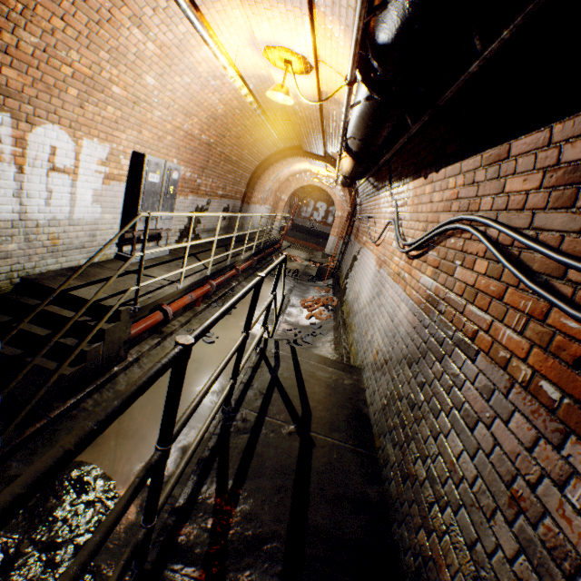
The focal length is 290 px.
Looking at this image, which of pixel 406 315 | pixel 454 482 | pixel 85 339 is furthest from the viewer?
pixel 85 339

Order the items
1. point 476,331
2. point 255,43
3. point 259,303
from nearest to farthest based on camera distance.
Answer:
point 476,331 → point 255,43 → point 259,303

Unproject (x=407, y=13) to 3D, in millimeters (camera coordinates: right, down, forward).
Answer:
(427, -1014, 1062)

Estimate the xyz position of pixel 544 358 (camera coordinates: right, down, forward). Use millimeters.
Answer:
(1013, 270, 1160)

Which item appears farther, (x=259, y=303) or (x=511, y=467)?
(x=259, y=303)

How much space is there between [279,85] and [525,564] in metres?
5.20

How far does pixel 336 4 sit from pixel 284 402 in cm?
402

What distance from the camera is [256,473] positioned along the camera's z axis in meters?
2.06

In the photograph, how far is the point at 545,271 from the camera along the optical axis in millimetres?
1256

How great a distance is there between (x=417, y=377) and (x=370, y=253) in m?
3.89

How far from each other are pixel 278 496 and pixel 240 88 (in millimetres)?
5423

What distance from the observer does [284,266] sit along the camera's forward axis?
398 centimetres

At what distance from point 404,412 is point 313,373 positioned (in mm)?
1398

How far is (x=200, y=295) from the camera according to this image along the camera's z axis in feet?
20.7

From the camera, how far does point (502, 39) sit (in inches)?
38.8

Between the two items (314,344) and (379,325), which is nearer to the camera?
(379,325)

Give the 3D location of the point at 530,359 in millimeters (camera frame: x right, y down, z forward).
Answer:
(1014, 289, 1227)

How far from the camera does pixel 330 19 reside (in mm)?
3195

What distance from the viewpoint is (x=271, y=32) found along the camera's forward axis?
365cm

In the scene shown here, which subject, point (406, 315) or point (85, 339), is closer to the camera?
point (406, 315)

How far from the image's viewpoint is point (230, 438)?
229 cm

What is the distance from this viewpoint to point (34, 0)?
2637 millimetres

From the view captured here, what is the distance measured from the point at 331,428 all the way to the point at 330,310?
16.8 feet
